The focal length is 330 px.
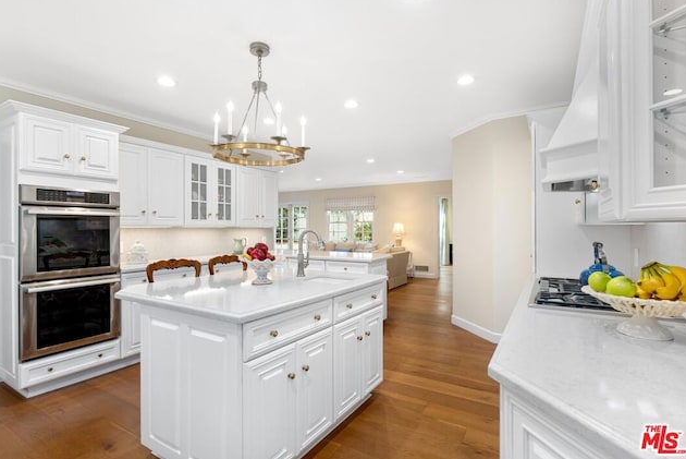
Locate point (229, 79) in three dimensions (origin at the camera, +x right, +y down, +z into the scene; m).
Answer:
(-0.99, -1.30, 2.88)

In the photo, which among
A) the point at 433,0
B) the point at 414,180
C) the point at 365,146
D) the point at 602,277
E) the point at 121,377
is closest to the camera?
the point at 602,277

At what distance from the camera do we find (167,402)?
69.2 inches

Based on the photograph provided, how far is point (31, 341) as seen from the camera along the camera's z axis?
8.43ft

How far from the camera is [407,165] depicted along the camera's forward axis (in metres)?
7.03

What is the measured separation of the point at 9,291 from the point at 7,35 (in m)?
1.86

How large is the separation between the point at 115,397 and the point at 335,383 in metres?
1.85

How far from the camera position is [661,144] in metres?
0.90

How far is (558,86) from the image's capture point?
3.02 meters

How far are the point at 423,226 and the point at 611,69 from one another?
8096 millimetres

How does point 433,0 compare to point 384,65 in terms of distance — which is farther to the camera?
point 384,65

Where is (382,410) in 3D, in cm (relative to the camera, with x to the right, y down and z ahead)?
(29, 130, 240)

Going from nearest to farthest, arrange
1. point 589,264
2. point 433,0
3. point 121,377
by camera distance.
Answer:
point 433,0 → point 589,264 → point 121,377

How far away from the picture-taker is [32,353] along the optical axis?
257 cm

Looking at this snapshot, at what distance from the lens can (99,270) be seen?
2.95 meters

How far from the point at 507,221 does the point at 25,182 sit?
4463 millimetres

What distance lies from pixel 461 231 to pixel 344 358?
2.77 m

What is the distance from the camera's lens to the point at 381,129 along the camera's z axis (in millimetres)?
4396

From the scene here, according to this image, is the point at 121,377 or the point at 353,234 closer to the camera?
the point at 121,377

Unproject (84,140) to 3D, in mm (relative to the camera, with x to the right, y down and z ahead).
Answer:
(-2261, -782, 2914)

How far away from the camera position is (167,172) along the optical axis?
3.88 metres

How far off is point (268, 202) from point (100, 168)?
2.49 metres
